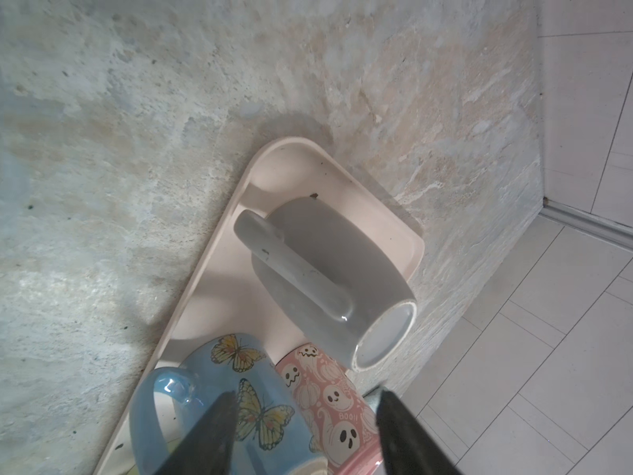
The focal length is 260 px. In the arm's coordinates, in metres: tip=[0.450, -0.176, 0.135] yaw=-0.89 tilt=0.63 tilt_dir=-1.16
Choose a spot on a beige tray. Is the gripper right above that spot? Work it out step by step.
Beige tray: pixel (226, 302)
Going straight down, the gripper lands at: (203, 247)
Error right in the image ≈ 0.008 m
Error up in the image ≈ -0.058 m
Image right, in the arm's axes = (cos(yaw), sin(yaw)) = (cos(-0.89), sin(-0.89)) = (0.629, -0.777)
Image up, in the arm's axes = (-sin(yaw), cos(yaw)) = (0.777, 0.629)
Move = error right × image right + error up × image up = 0.008 × (0.629, -0.777) + (-0.058) × (0.777, 0.629) = (-0.040, -0.043) m
New position = tip + move = (0.450, -0.176) + (-0.040, -0.043) = (0.410, -0.219) m
Distance to move = √((-0.040)² + (-0.043)²) = 0.059 m
Lined up (within 0.02 m)? 0.059 ≥ 0.02, so no
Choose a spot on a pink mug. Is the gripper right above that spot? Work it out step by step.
Pink mug: pixel (340, 418)
Going straight down, the gripper lands at: (203, 247)
Error right in the image ≈ 0.065 m
Error up in the image ≈ -0.162 m
Image right, in the arm's axes = (cos(yaw), sin(yaw)) = (cos(-0.89), sin(-0.89)) = (0.629, -0.777)
Image up, in the arm's axes = (-sin(yaw), cos(yaw)) = (0.777, 0.629)
Move = error right × image right + error up × image up = 0.065 × (0.629, -0.777) + (-0.162) × (0.777, 0.629) = (-0.085, -0.152) m
New position = tip + move = (0.450, -0.176) + (-0.085, -0.152) = (0.365, -0.328) m
Distance to move = √((-0.085)² + (-0.152)²) = 0.174 m
Lined up (within 0.02 m)? 0.174 ≥ 0.02, so no
